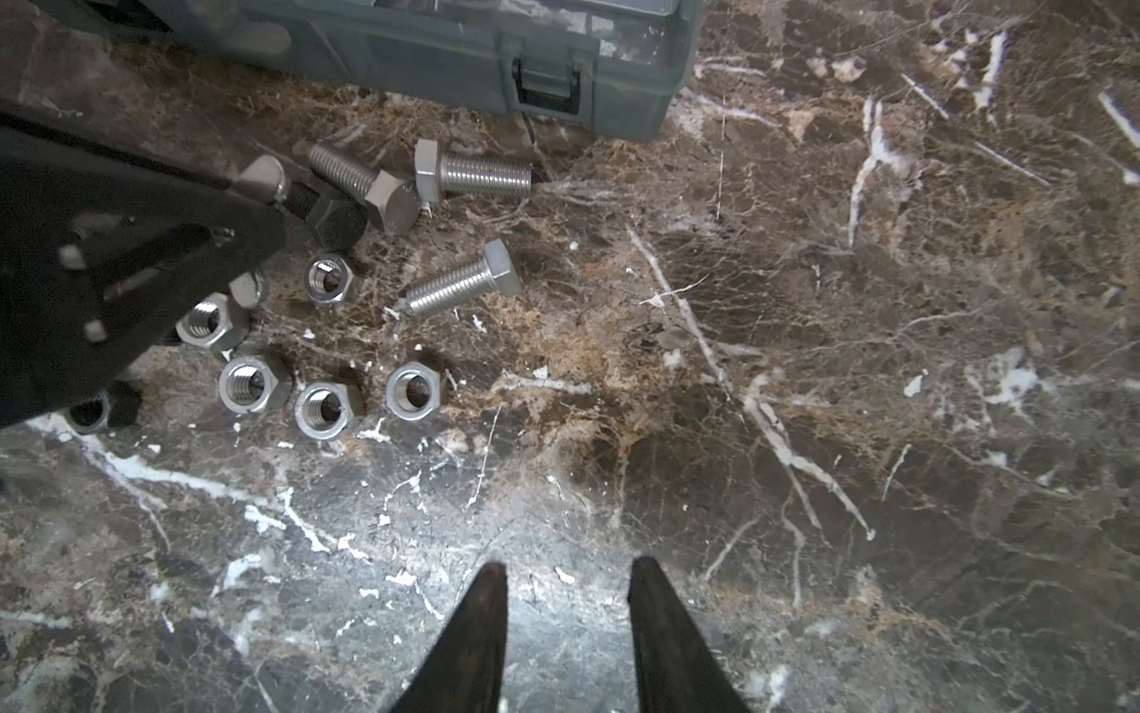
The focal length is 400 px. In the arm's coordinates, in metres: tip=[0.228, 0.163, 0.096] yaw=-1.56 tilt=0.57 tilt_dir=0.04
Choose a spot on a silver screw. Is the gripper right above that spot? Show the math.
Silver screw: at (488, 273)
Going straight down, the gripper lands at: (572, 494)
Error right in the image ~ -0.037 m
Error up in the image ~ 0.090 m
Image right, in the arm's axes = (cos(yaw), sin(yaw)) = (cos(-1.56), sin(-1.56)) = (0.011, -1.000)
Image up, in the arm's axes = (-sin(yaw), cos(yaw)) = (1.000, 0.011)
Move = error right * image right + error up * image up = -0.037 * (0.011, -1.000) + 0.090 * (1.000, 0.011) = (0.090, 0.038) m
New position = tip + move = (0.228, 0.163) + (0.090, 0.038) = (0.318, 0.201) m
Length of the move = sqrt(0.090**2 + 0.038**2) = 0.098 m
Lined up (within 0.02 m)? 0.098 >= 0.02, so no
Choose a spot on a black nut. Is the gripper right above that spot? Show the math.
Black nut: at (108, 412)
Going straight down, the gripper lands at: (572, 494)
Error right in the image ~ -0.202 m
Error up in the image ~ 0.033 m
Image right, in the arm's axes = (cos(yaw), sin(yaw)) = (cos(-1.56), sin(-1.56)) = (0.011, -1.000)
Image up, in the arm's axes = (-sin(yaw), cos(yaw)) = (1.000, 0.011)
Move = error right * image right + error up * image up = -0.202 * (0.011, -1.000) + 0.033 * (1.000, 0.011) = (0.031, 0.202) m
New position = tip + move = (0.228, 0.163) + (0.031, 0.202) = (0.259, 0.365) m
Length of the move = sqrt(0.031**2 + 0.202**2) = 0.204 m
Lined up (within 0.02 m)? 0.204 >= 0.02, so no
